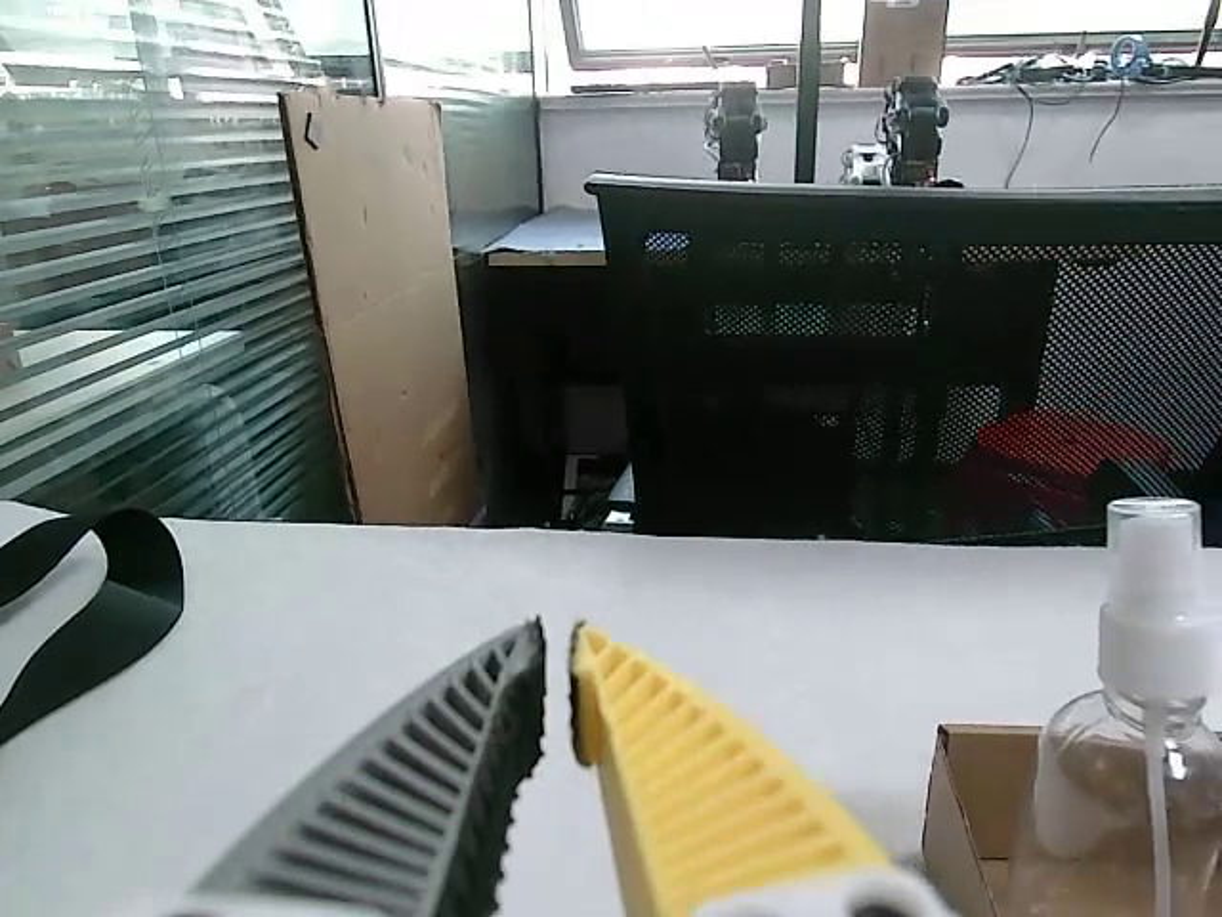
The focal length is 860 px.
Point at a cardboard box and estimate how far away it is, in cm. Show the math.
Position in the image: (905, 29)
Endpoints: (862, 43), (944, 43)
Apparent size = 944 - 862 = 82 px
Physical size ≈ 14.2 cm
Distance = focal length · physical size / apparent size = 860 · 14.2 / 82 = 148.9 cm
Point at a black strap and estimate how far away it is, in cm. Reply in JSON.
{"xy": [134, 610], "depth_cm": 40.7}
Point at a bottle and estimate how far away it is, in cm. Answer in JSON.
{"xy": [1117, 839], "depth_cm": 17.8}
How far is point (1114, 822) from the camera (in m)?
0.179
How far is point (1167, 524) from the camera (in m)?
0.171
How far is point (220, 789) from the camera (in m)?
0.316
